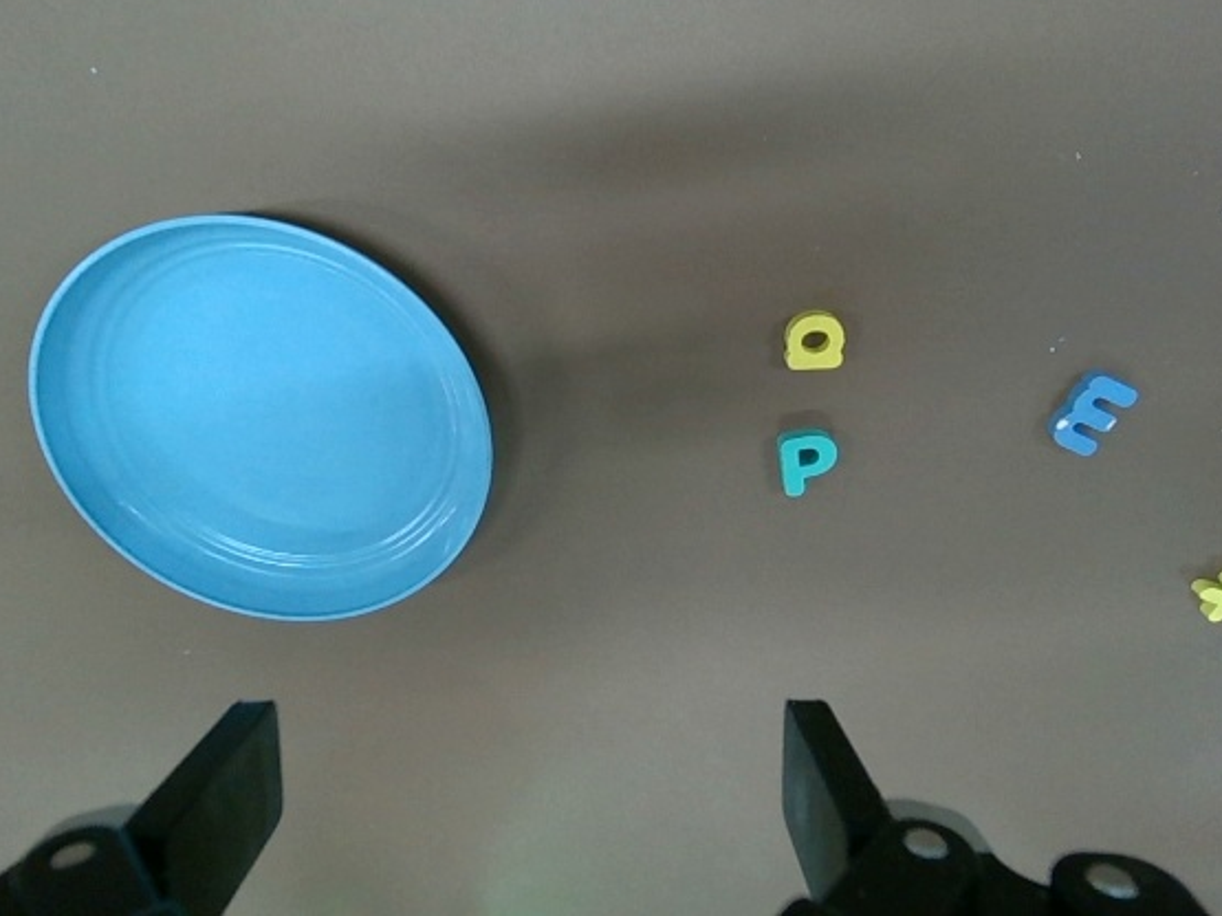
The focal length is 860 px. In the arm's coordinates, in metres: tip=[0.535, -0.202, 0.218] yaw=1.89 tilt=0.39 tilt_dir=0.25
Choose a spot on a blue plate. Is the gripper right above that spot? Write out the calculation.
Blue plate: at (260, 419)
Where the gripper would land: (575, 301)
Gap right in the image ≈ -0.142 m
Gap up in the image ≈ -0.052 m
Image right, in the arm's axes = (cos(yaw), sin(yaw)) = (cos(1.89), sin(1.89)) = (-0.314, 0.949)
Image up, in the arm's axes = (-sin(yaw), cos(yaw)) = (-0.949, -0.314)
Move = gap right × image right + gap up × image up = -0.142 × (-0.314, 0.949) + (-0.052) × (-0.949, -0.314) = (0.094, -0.118) m
New position = tip + move = (0.535, -0.202) + (0.094, -0.118) = (0.629, -0.320) m
Length of the move = √(0.094² + (-0.118)²) = 0.151 m
Lined up (within 0.02 m)? 0.151 ≥ 0.02, so no
